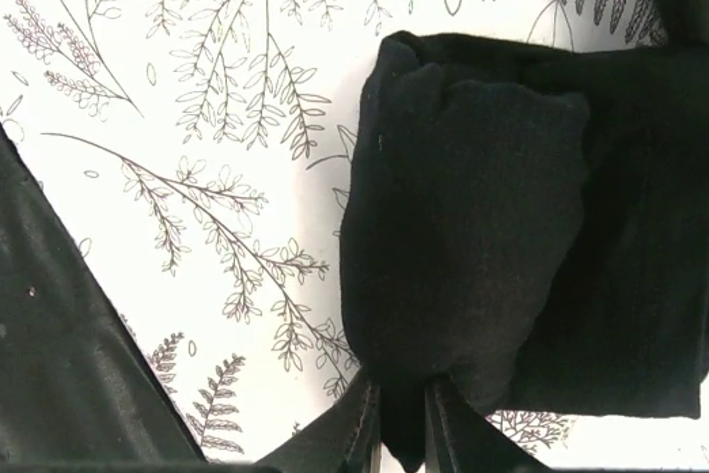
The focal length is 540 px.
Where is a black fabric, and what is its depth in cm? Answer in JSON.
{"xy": [687, 246], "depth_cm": 11.2}
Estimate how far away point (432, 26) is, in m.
0.142
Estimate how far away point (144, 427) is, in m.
0.174
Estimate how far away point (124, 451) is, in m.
0.177
